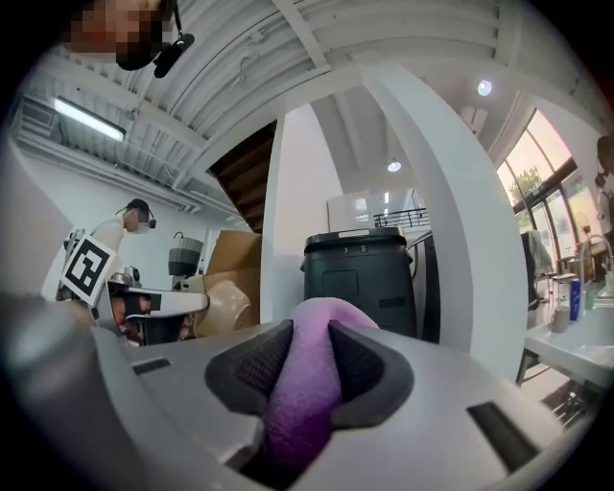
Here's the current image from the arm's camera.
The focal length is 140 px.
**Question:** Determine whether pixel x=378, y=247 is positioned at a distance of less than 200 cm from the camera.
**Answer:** yep

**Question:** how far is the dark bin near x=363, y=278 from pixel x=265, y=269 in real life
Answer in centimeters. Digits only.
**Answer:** 51.3

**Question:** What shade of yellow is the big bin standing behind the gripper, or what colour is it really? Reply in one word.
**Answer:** Black

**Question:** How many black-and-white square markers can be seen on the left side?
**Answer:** Just one

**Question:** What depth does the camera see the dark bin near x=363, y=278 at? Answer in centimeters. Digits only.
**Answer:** 59.3

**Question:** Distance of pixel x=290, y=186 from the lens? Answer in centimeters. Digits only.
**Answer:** 103.3

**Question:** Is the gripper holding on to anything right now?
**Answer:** Yes, it is holding a soft-looking purple object between its dark finger pads.

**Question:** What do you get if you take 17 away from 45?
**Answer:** Twenty-eight

